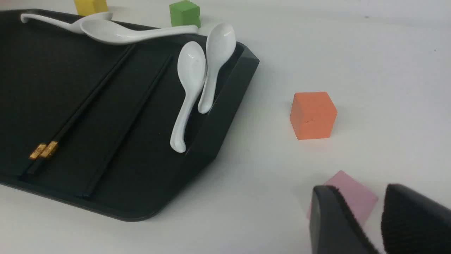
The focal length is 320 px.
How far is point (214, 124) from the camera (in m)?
0.291
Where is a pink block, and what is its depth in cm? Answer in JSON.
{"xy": [352, 197], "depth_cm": 22.3}
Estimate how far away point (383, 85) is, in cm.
39.0
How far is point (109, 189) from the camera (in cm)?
26.1
